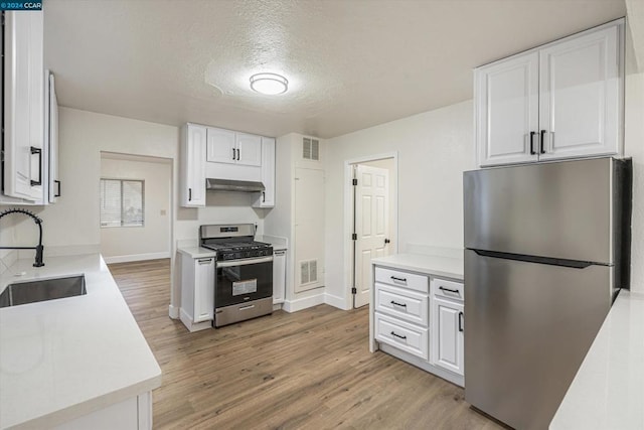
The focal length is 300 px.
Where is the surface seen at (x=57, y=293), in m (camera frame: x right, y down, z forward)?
(-1.82, 0.54, 2.07)

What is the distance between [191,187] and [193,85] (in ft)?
4.69

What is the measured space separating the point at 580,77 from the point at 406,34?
3.44 feet

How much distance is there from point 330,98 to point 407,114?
0.96 meters

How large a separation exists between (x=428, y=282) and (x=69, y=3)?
9.41 ft

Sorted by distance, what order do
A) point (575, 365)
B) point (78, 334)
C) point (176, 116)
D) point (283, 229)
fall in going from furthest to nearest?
point (283, 229), point (176, 116), point (575, 365), point (78, 334)

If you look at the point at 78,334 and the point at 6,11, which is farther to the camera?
the point at 78,334

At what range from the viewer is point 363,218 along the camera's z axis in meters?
4.24

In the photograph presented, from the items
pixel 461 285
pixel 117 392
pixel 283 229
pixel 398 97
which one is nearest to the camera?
pixel 117 392

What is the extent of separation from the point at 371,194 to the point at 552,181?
2.76 m

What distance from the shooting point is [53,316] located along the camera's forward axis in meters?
1.28

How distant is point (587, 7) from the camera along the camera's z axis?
5.02 ft

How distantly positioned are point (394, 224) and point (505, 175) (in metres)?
1.73

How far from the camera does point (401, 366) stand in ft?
8.90

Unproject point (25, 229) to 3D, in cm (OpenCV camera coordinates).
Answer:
(-281, 13, 286)

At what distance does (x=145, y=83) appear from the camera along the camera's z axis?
7.98 ft

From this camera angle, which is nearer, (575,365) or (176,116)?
(575,365)

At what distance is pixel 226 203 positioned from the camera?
13.9 feet

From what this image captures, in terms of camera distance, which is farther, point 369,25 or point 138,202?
point 138,202

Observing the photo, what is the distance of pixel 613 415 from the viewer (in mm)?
643

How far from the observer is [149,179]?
7629 mm

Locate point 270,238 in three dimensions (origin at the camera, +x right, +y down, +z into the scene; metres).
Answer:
(-0.76, 0.34, 4.43)

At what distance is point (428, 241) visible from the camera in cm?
319
